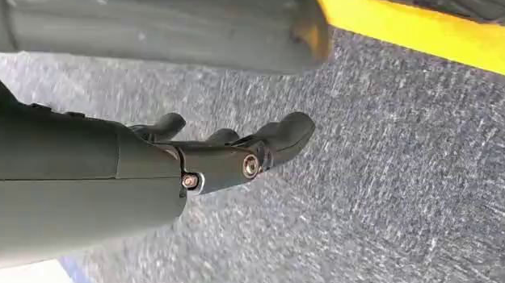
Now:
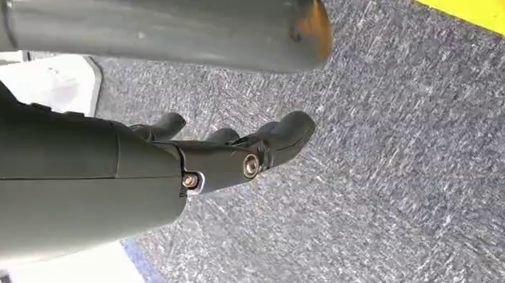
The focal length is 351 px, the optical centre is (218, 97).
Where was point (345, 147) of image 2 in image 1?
[324, 181]
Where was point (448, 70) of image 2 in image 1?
[407, 96]
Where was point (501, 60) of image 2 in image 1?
[451, 81]
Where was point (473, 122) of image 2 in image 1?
[438, 143]
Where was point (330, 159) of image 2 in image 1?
[311, 196]
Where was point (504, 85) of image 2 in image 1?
[458, 104]
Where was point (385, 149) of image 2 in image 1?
[362, 179]
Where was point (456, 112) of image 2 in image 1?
[421, 134]
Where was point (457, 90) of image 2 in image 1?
[418, 114]
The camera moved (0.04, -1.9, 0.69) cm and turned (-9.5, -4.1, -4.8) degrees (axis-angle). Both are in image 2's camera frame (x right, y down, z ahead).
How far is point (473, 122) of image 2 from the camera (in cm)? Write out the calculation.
In image 1: (438, 143)
Lens distortion: small
With the camera's turn undone = (438, 143) rotated by (9.5, 4.1, 4.8) degrees = (469, 105)
Shift in y = 105 - 122 = -17 px
Pixels from centre = 105 - 97 = 8 px
Depth = (focal length · move down - pixels from centre · move ahead) / shift = (351 · (-1.9) - 8 · 0.69) / (-17) = (-666.9 - 5.52) / (-17) = -672.42 / (-17) = 39.6 cm
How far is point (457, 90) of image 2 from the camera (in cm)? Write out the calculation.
In image 1: (418, 114)
Lens distortion: small
With the camera's turn undone = (418, 114) rotated by (9.5, 4.1, 4.8) degrees = (453, 74)
Shift in y = 74 - 90 = -16 px
Pixels from centre = 74 - 97 = -23 px
Depth = (focal length · move down - pixels from centre · move ahead) / shift = (351 · (-1.9) - (-23) · 0.69) / (-16) = (-666.9 - (-15.87)) / (-16) = -651.03 / (-16) = 40.7 cm
